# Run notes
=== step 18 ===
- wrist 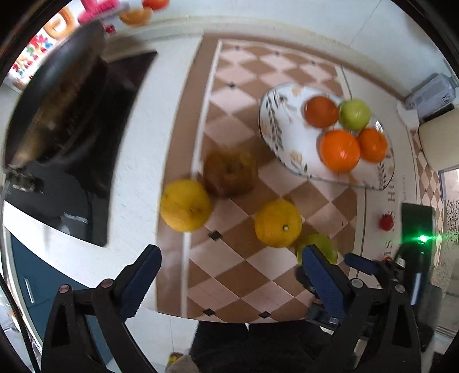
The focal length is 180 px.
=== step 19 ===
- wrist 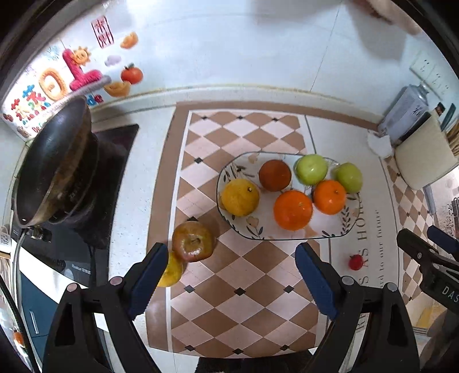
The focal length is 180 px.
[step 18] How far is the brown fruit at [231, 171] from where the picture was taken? Approximately 0.187 m.
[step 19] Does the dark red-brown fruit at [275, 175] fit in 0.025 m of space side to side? No.
